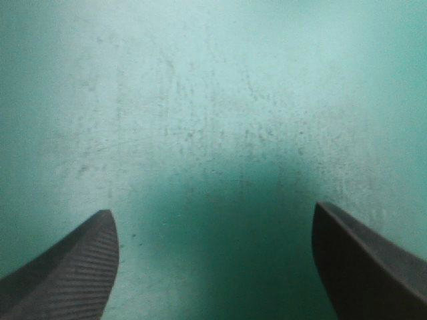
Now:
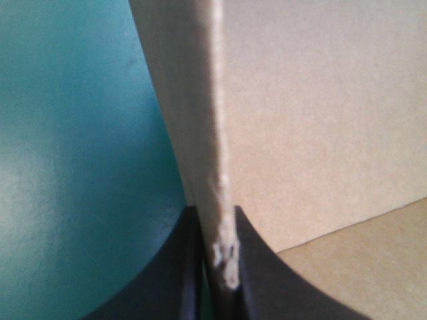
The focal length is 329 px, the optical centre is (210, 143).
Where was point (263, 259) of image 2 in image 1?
on the gripper
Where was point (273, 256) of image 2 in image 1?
on the gripper
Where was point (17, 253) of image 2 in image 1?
out of view
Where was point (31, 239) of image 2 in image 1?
out of view
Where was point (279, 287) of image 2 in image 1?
on the gripper
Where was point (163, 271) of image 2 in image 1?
on the gripper
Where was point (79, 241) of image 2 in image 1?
out of view
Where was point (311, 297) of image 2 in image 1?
on the gripper
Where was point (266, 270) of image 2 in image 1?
on the gripper
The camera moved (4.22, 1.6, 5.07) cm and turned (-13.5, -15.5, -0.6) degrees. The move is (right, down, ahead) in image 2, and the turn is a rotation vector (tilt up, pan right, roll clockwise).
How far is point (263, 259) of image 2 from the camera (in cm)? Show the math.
Same point in image 1: it moves with the camera, so can't triangulate
Estimated depth ≈ 8.1 cm
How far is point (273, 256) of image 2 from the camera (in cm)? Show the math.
Same point in image 1: it moves with the camera, so can't triangulate
Estimated depth ≈ 8.3 cm
